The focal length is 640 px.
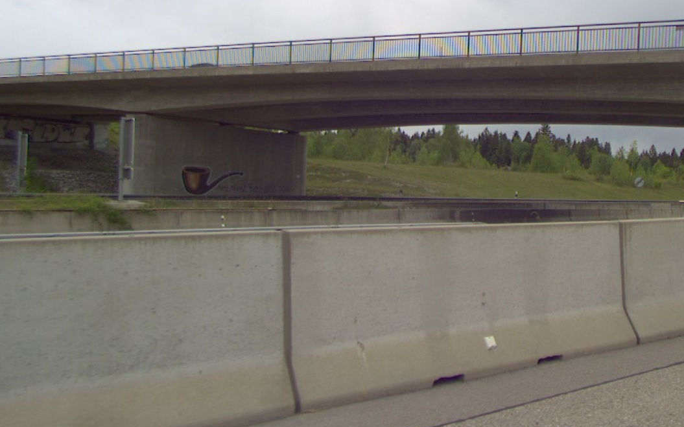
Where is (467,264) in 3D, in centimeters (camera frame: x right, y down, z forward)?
(103, 40, 513)

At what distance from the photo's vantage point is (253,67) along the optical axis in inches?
1382

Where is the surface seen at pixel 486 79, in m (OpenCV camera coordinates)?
(6.98, -6.23, 30.01)

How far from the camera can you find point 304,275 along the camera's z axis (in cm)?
447

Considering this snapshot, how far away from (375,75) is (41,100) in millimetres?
27727

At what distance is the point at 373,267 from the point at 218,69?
33.3m

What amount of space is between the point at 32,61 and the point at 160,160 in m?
11.2

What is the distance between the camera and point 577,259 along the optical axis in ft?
18.8

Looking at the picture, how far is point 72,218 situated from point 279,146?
26707mm

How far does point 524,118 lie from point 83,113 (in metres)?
35.7

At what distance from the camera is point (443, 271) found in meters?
5.03

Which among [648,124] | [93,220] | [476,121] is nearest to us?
[93,220]

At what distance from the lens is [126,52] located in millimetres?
40458

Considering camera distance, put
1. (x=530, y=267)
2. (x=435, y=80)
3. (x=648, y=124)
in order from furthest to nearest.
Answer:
(x=648, y=124) → (x=435, y=80) → (x=530, y=267)

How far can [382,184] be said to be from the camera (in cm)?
6538

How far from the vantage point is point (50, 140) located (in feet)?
200

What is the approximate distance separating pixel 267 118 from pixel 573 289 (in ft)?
129

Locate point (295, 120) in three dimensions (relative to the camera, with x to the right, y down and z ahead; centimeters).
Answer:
(-332, -674, 4872)

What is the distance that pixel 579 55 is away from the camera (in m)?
25.6

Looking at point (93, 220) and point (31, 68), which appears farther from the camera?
point (31, 68)

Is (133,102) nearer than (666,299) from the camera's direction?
No

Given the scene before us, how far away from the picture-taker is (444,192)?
208 ft

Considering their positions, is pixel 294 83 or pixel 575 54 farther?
pixel 294 83
